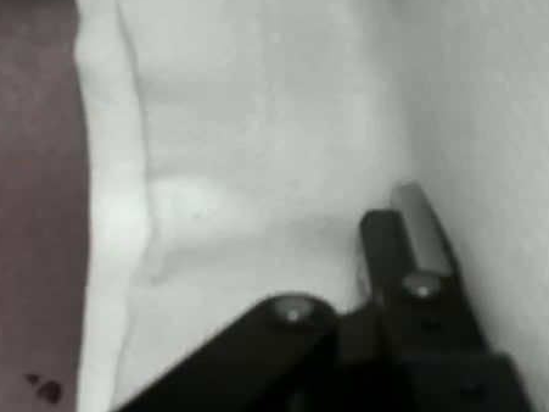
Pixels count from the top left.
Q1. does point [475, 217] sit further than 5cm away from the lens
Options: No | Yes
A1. Yes

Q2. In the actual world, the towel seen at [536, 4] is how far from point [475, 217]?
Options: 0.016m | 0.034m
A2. 0.034m

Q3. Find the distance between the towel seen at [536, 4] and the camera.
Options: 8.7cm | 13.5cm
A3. 13.5cm

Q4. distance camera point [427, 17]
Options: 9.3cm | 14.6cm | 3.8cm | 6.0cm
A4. 14.6cm

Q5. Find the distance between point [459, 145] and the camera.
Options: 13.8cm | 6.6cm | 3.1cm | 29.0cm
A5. 13.8cm

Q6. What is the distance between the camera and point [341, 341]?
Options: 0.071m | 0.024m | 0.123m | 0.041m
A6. 0.123m

